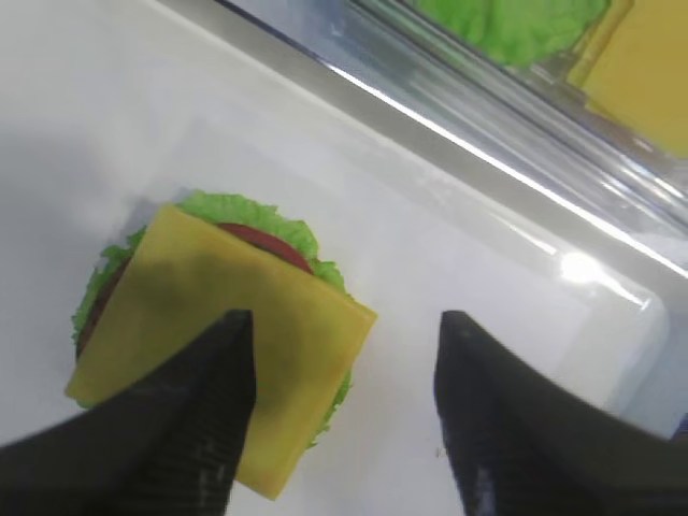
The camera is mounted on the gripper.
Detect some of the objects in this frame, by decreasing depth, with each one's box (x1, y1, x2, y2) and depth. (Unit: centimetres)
- green lettuce leaf: [72, 190, 352, 436]; 22.1 cm
- clear plastic container: [353, 0, 688, 214]; 21.1 cm
- red tomato slice: [217, 224, 313, 274]; 20.8 cm
- green lettuce leaf: [416, 0, 610, 68]; 20.8 cm
- yellow cheese slice: [568, 0, 633, 87]; 20.6 cm
- yellow cheese slice: [583, 0, 688, 158]; 20.1 cm
- yellow cheese slice: [67, 205, 376, 499]; 19.9 cm

